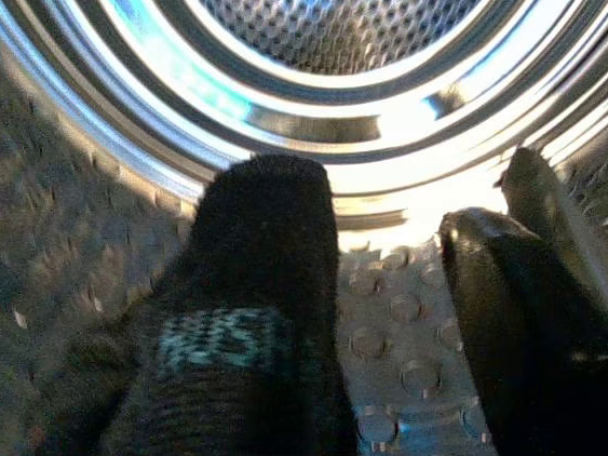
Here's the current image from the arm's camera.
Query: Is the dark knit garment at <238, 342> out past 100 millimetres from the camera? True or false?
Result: False.
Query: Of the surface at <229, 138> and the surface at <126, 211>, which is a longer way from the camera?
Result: surface at <229, 138>
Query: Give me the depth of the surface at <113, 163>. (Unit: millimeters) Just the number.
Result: 388
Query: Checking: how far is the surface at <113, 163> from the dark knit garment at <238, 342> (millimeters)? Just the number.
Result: 379
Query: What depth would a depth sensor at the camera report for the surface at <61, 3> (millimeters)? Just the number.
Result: 369
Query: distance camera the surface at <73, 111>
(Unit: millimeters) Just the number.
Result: 383
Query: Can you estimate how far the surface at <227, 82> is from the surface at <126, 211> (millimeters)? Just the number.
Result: 166
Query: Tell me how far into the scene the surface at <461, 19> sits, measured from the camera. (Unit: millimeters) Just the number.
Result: 408
